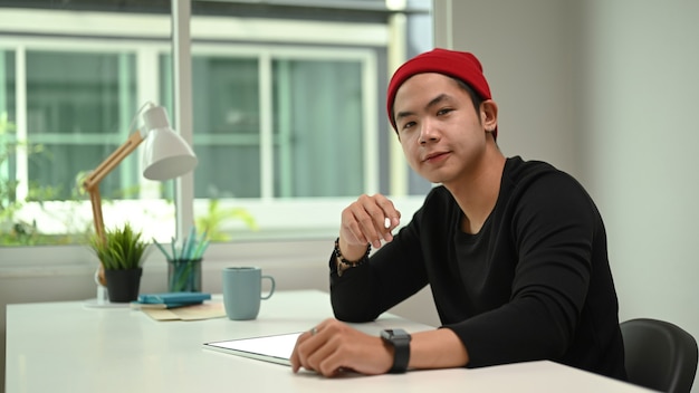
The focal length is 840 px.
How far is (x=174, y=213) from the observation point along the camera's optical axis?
2.94m

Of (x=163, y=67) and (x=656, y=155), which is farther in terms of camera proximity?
(x=163, y=67)

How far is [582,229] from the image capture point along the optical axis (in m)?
1.51

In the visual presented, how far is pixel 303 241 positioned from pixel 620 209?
1.12 meters

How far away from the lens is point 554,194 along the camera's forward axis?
1578 millimetres

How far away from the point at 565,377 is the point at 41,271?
6.28ft

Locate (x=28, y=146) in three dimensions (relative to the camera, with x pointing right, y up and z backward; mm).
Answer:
(-1147, 178, -3004)

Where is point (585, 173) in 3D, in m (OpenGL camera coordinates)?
(0.89, 0.09, -3.18)

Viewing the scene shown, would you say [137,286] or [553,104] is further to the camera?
[553,104]

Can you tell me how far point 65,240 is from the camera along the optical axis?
2.82 m

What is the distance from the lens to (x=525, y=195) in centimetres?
162

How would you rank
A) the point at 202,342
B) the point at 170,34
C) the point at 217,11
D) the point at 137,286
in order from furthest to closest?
the point at 217,11 > the point at 170,34 > the point at 137,286 > the point at 202,342

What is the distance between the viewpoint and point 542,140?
10.5 feet

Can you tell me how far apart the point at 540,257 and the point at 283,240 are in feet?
5.16

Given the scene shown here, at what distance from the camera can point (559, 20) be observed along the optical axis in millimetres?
3240

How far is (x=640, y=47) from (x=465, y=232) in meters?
1.35

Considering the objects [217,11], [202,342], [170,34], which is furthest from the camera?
[217,11]

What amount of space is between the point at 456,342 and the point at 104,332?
2.89ft

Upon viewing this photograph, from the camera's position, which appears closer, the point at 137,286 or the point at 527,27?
the point at 137,286

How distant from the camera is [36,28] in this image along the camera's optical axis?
3350mm

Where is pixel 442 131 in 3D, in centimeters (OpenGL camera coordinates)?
(19, 13, -173)

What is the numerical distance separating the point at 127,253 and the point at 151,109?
42 cm

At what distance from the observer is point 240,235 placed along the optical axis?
6434 millimetres
